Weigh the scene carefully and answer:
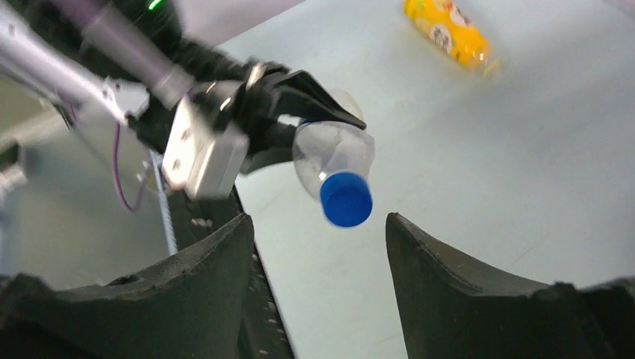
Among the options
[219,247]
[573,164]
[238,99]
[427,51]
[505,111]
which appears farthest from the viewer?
[427,51]

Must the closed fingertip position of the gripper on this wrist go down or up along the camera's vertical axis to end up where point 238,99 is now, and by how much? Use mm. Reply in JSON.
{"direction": "up", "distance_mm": 73}

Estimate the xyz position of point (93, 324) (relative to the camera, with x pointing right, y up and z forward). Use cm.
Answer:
(-3.6, -2.3, 5.0)

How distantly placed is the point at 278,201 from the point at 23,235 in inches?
19.65

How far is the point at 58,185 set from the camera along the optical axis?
63.4 centimetres

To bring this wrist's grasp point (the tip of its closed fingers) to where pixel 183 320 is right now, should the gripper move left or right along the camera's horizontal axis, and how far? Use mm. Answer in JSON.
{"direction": "left", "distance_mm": 32}

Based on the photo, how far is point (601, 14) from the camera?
529mm

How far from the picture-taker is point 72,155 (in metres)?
0.667

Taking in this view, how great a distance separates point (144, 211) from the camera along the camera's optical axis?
0.561 m

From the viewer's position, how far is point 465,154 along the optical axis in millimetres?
475

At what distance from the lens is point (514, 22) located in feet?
1.844

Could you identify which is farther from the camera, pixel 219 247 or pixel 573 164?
pixel 573 164

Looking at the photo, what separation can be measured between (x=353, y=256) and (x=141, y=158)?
0.451 m

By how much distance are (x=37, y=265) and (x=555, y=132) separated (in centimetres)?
86.8

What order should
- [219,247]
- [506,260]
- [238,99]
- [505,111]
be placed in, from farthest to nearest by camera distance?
[505,111], [506,260], [238,99], [219,247]

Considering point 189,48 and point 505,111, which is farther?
point 505,111

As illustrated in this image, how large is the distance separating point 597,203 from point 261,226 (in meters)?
0.456

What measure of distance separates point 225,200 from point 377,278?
0.273 metres

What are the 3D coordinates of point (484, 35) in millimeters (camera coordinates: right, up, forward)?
(290, 255, 563)

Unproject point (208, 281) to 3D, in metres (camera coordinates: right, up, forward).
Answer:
(-0.032, -0.029, 0.092)

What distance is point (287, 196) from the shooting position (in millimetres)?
513

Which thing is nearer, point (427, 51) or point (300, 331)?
point (300, 331)

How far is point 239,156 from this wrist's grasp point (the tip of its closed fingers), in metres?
0.069

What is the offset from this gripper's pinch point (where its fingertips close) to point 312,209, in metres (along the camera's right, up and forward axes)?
(-0.011, -0.028, 0.344)

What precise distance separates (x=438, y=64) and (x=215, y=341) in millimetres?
576

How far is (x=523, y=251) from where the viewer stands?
1.317ft

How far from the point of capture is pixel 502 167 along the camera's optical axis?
45.4 cm
